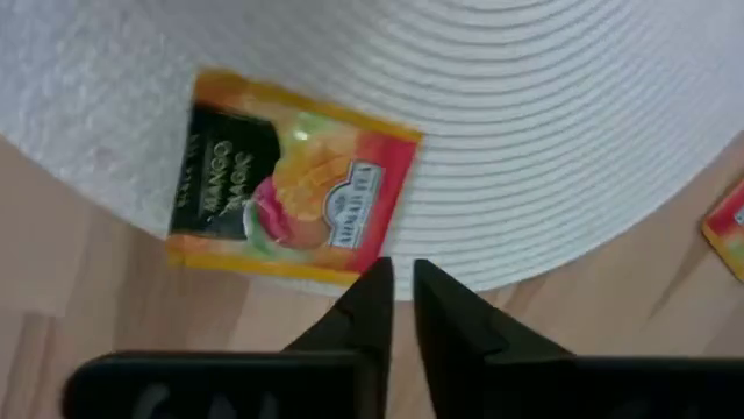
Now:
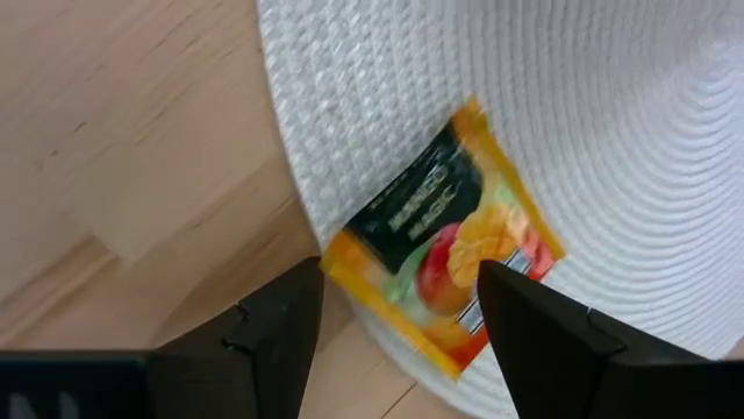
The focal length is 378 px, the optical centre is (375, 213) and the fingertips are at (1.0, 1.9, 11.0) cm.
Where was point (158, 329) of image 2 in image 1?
[111, 348]
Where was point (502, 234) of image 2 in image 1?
[327, 159]
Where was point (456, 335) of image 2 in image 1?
[340, 255]
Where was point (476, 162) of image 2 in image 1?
[256, 115]
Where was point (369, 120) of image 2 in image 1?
[139, 139]
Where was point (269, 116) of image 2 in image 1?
[62, 185]
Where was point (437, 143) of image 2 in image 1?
[201, 126]
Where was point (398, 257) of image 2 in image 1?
[236, 227]
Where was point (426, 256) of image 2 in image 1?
[259, 215]
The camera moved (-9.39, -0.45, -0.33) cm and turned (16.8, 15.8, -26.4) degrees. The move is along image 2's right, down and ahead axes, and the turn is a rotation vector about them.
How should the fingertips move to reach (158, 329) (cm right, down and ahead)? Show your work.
Match in image 1: (111, 348)
Lens distortion: small
Corrected for the turn = (111, 348) rotated by (-16.8, -15.8, 26.4) degrees = (-230, 321)
Parallax in x = -230 − 158 = -388 px
Pixels from centre = -230 − 375 = -605 px
Depth = (focal length × move right − pixels from centre × move ahead) ÷ parallax = (378 × (-9.39) − (-605) × (-0.33)) ÷ (-388) = (-3549.42 − 199.65) ÷ (-388) = -3749.07 ÷ (-388) = 9.7 cm
Right of the camera = (x − centre x) × depth ÷ focal length = (158 − 375) × 9.7 ÷ 378 = -5.6 cm
Down from the camera = (y − centre y) × depth ÷ focal length = (329 − 213) × 9.7 ÷ 378 = 3.0 cm
Offset = (right, down, depth) − fingertips = (-5.6, 3.0, 9.7) − (1.0, 1.9, 11.0) = (-6.6, 1.1, -1.3) cm
Between the fingers? no
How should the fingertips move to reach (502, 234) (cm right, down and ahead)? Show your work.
Match in image 1: (327, 159)
Lens distortion: small
Corrected for the turn = (327, 159) rotated by (-16.8, -15.8, 26.4) degrees = (224, 226)
Parallax in x = 224 − 502 = -278 px
Pixels from centre = 224 − 375 = -151 px
Depth = (focal length × move right − pixels from centre × move ahead) ÷ parallax = (378 × (-9.39) − (-151) × (-0.33)) ÷ (-278) = (-3549.42 − 49.83) ÷ (-278) = -3599.25 ÷ (-278) = 12.9 cm
Right of the camera = (x − centre x) × depth ÷ focal length = (502 − 375) × 12.9 ÷ 378 = 4.3 cm
Down from the camera = (y − centre y) × depth ÷ focal length = (234 − 213) × 12.9 ÷ 378 = 0.7 cm
Offset = (right, down, depth) − fingertips = (4.3, 0.7, 12.9) − (1.0, 1.9, 11.0) = (3.3, -1.2, 1.9) cm
Between the fingers? no
